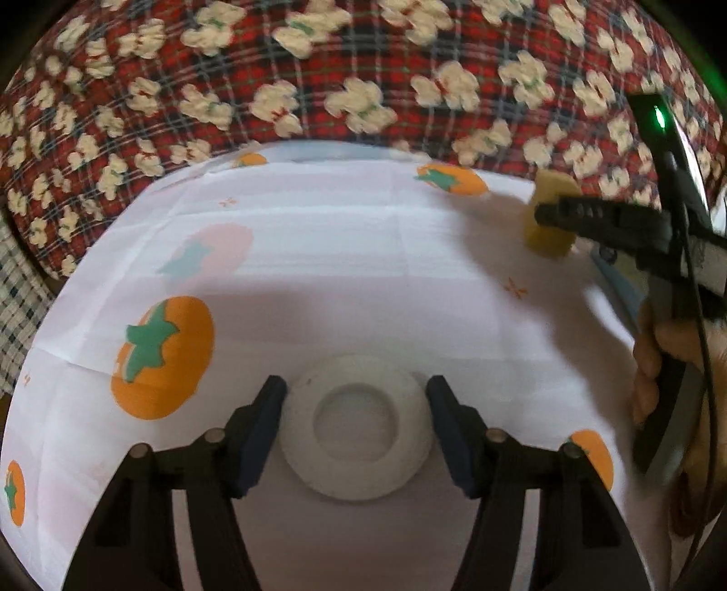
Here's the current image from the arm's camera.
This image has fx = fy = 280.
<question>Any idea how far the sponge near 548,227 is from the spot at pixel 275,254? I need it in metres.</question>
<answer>0.218 m</answer>
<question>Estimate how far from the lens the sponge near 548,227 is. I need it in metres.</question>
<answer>0.180 m</answer>
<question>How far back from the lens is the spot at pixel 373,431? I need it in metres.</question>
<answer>0.116 m</answer>
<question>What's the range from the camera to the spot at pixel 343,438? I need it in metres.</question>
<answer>0.114 m</answer>
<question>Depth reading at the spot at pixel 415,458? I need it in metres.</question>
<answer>0.100 m</answer>
